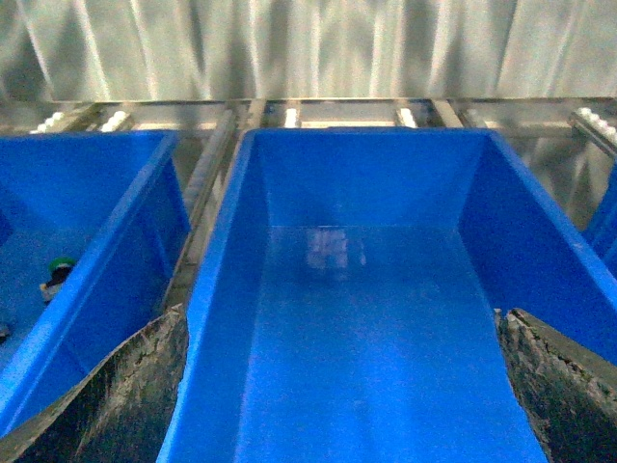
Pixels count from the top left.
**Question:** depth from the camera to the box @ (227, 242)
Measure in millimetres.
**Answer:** 391 mm

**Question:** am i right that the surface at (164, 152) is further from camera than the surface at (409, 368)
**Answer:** Yes

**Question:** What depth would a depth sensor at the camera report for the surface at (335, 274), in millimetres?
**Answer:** 578 mm

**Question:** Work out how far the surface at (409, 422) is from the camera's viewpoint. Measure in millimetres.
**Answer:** 397 mm

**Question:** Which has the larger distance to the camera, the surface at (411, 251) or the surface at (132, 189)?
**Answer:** The surface at (411, 251)

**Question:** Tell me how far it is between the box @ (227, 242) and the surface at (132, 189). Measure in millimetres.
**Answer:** 154 mm

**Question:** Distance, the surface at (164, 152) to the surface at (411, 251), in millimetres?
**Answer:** 399 mm

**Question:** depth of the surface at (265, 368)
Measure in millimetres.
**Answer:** 453 mm

